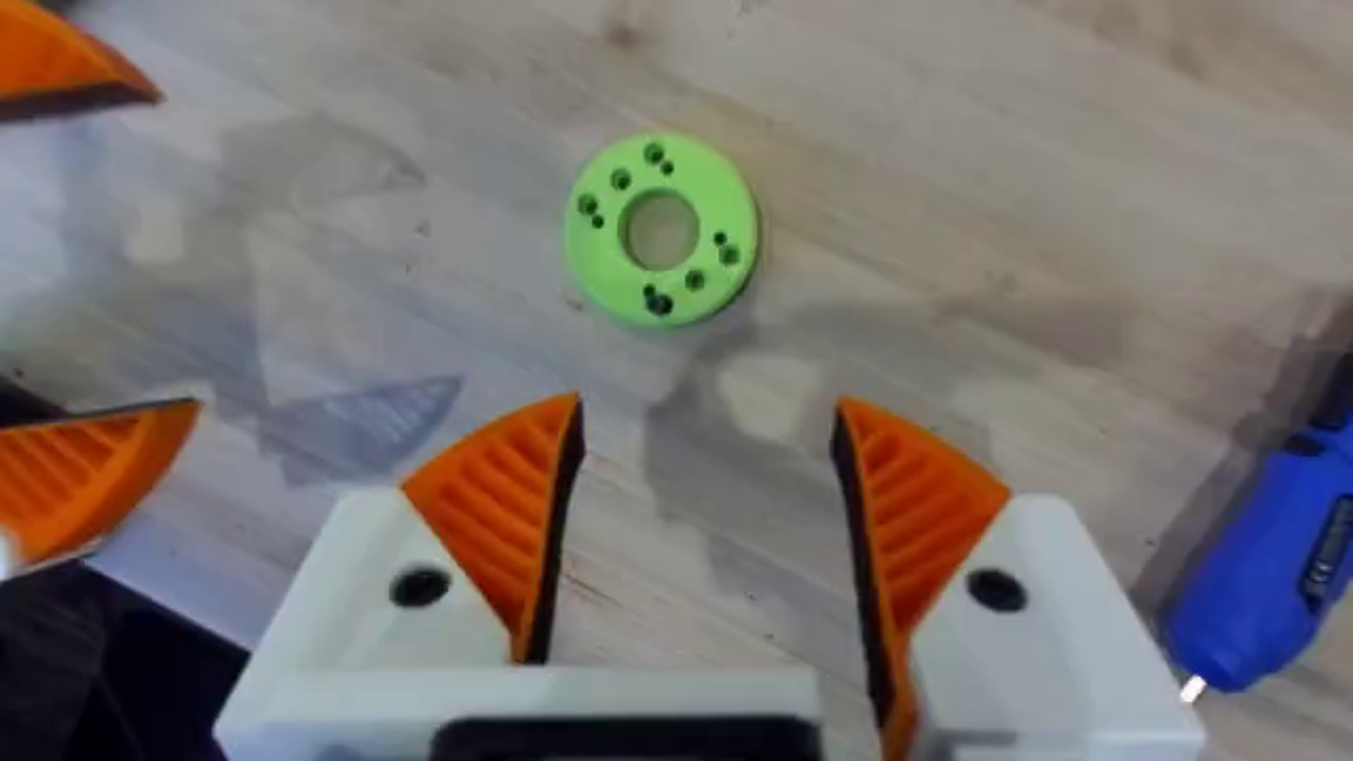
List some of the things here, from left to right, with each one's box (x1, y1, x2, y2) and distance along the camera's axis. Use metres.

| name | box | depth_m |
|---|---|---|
| green round disc | [564, 133, 759, 326] | 0.355 |
| blue screwdriver | [1165, 355, 1353, 702] | 0.325 |

